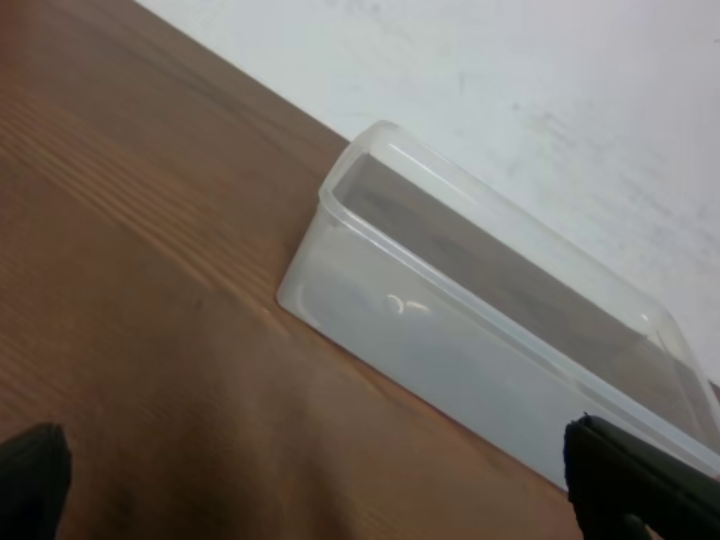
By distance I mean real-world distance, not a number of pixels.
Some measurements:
Q1. What is the distance between the spot at pixel [582, 318] and the spot at pixel [213, 126], measured point to point? Tell me briefly.
A1. About 0.396 m, straight-line.

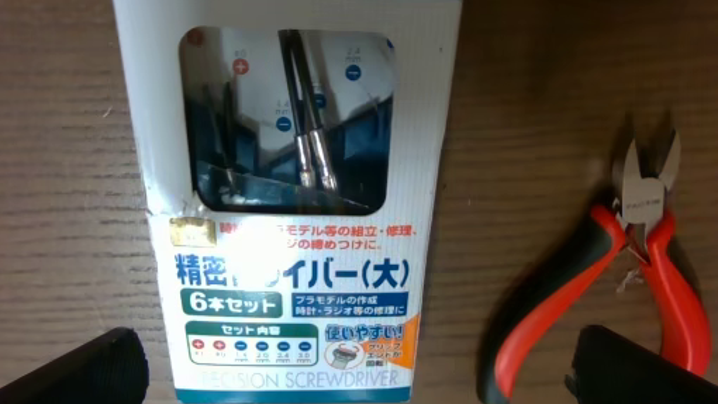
Q2. What is the distance between the spot at pixel [214, 382] and the spot at pixel [64, 304], measured point to point? Tell me briefly.
A2. About 0.060 m, straight-line.

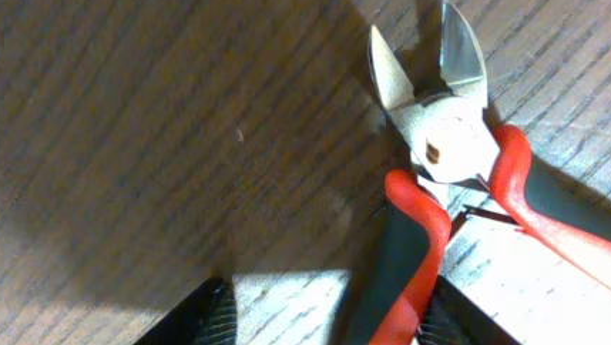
Q3. What is the distance between the spot at pixel [432, 337] and the spot at pixel [578, 332], measured point to point? Tell me briefly.
A3. About 0.042 m, straight-line.

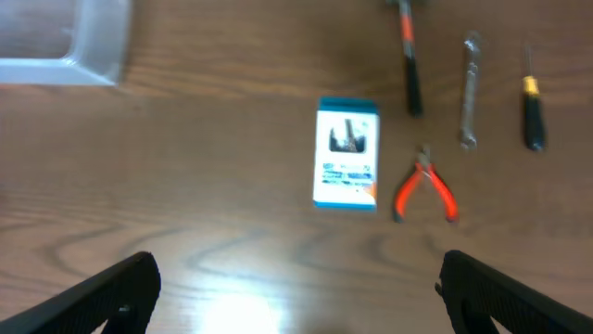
Q4. What is the distance between the spot at pixel [114, 252] and the spot at pixel [528, 65], measured point to point? Tell me briefly.
A4. About 0.620 m, straight-line.

